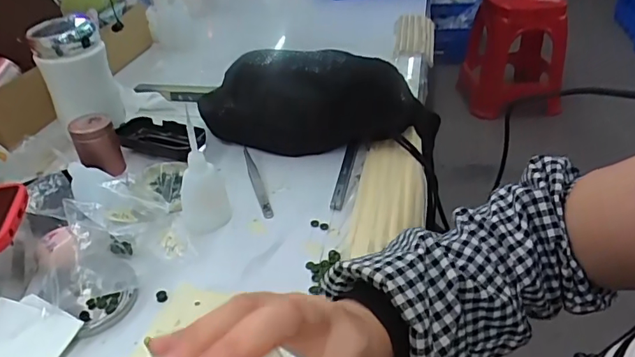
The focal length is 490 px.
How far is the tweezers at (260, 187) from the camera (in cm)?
54.5
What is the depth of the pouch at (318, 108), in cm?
59.8
